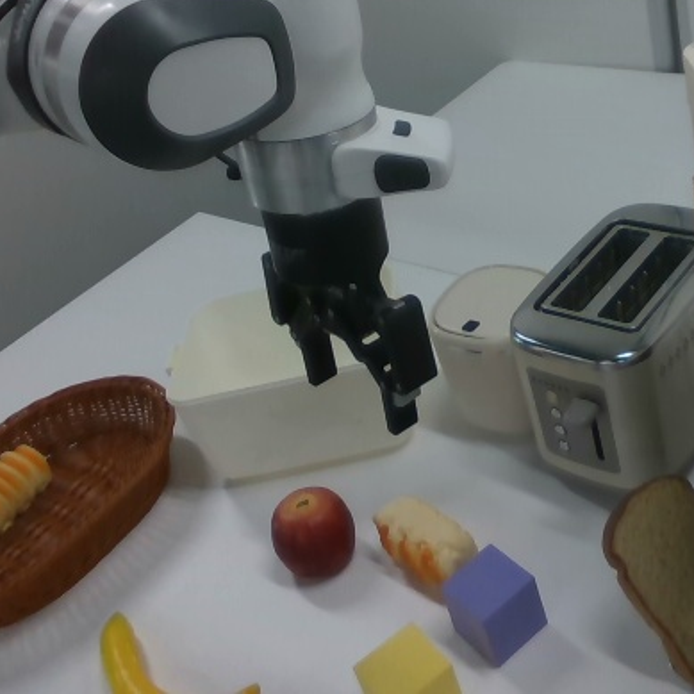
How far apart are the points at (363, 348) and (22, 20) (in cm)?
27.5
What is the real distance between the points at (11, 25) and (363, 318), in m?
0.26
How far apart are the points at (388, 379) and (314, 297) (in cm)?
7.4
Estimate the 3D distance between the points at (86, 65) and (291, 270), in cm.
19.0
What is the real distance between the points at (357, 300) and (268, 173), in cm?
10.1
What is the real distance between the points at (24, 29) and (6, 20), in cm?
2.2
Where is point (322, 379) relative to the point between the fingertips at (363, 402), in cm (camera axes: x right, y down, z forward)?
-3.2, -1.3, 2.7
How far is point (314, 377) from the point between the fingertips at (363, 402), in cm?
4.5
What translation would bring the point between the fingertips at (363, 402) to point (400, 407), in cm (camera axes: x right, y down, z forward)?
3.0, -0.3, -5.3
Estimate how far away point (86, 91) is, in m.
0.53
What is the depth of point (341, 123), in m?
0.62
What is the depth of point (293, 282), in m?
0.67
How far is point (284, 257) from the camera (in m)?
0.67
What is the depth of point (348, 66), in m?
0.62
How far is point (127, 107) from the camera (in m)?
0.53
